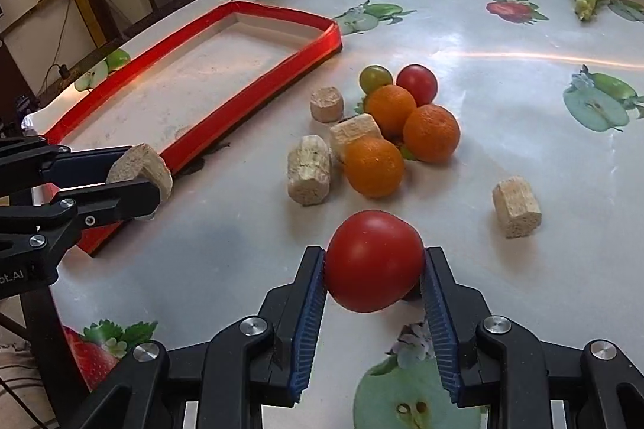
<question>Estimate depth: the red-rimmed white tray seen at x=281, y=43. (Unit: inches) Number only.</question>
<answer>14.6</answer>
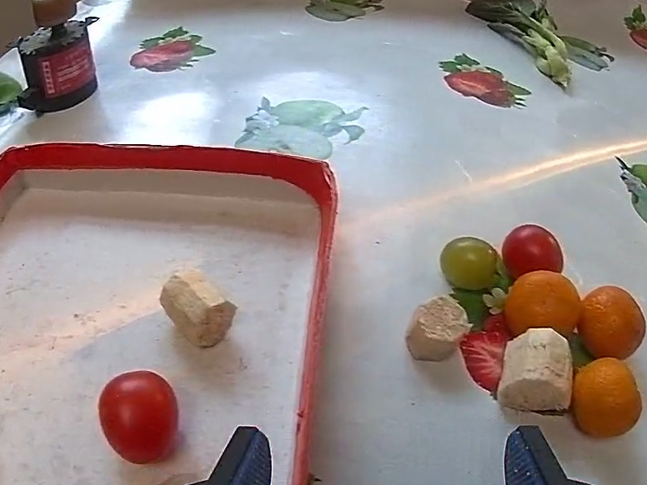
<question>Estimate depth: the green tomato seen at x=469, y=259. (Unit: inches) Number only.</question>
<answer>9.6</answer>
